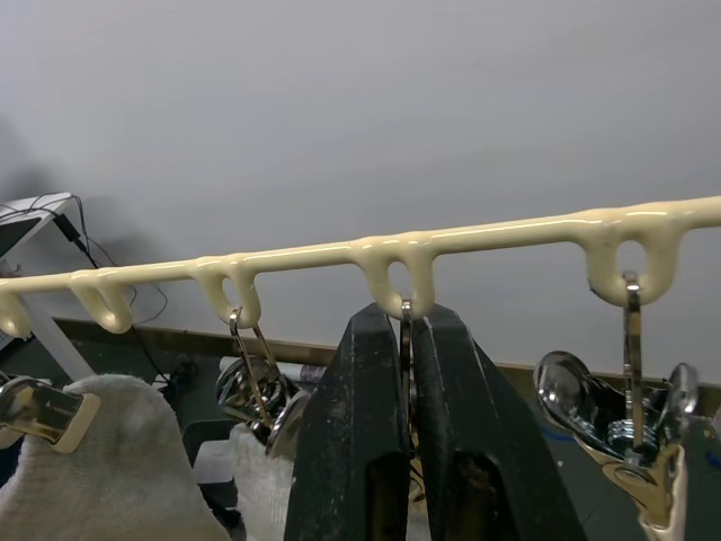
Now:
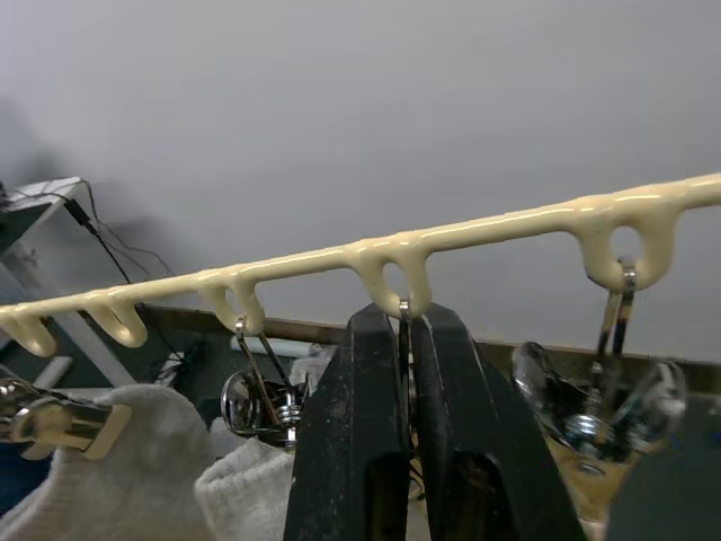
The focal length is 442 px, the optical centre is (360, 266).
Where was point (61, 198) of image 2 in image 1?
[50, 213]
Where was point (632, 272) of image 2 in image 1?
moved
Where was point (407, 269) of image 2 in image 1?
moved
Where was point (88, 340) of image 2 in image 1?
[72, 360]
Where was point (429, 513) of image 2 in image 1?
on the gripper
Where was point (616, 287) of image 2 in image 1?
on the gripper
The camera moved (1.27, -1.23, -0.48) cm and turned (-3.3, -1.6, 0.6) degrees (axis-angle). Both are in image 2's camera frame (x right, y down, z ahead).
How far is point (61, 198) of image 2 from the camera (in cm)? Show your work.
Match in image 1: (50, 213)
Lens distortion: small
With the camera's turn undone = (50, 213) rotated by (3.3, 1.6, -0.6) degrees = (65, 191)
Parallax in y = 191 − 198 = -7 px, too small to triangulate
Depth by eye ≈ 93.2 cm
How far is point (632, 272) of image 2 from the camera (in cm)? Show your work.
Match in image 1: it moved, so can't triangulate
Depth by eye ≈ 8.4 cm
